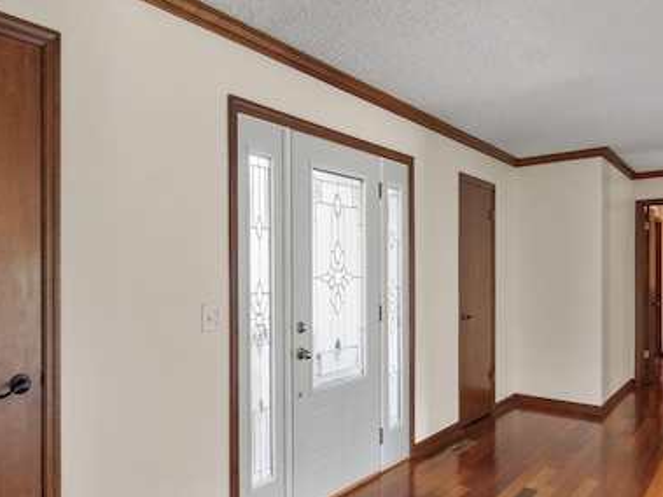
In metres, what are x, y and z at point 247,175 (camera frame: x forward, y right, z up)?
(2.73, -0.41, 0.34)

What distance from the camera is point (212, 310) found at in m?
2.49

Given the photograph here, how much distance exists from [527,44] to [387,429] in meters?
2.40

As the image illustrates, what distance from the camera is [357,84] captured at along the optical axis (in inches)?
140

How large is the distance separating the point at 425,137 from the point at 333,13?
1.91 meters

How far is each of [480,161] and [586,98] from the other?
1.25 metres

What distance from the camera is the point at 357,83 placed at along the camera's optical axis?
3.56 meters

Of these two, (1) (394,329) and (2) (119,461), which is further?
(1) (394,329)

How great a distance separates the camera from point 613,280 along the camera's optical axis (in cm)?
620

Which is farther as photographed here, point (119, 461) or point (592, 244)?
point (592, 244)

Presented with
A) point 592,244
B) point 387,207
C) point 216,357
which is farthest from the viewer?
point 592,244

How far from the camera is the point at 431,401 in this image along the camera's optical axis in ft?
14.4

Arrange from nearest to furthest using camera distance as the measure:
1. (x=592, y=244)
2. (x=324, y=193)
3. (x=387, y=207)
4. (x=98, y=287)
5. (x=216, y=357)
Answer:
(x=98, y=287) → (x=216, y=357) → (x=324, y=193) → (x=387, y=207) → (x=592, y=244)

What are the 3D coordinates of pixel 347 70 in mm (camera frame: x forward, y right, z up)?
(3396, 70, 1005)

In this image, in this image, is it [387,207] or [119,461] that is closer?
[119,461]

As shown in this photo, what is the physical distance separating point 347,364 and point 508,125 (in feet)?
7.93

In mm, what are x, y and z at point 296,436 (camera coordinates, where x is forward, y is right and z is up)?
(2990, -190, -1001)

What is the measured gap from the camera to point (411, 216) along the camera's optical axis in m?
4.16

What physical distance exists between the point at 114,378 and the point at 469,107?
315 cm

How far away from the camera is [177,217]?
2.35m

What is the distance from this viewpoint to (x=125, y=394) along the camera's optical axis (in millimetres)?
2086

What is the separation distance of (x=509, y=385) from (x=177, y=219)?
4.48 meters

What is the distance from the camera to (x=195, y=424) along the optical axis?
238 cm
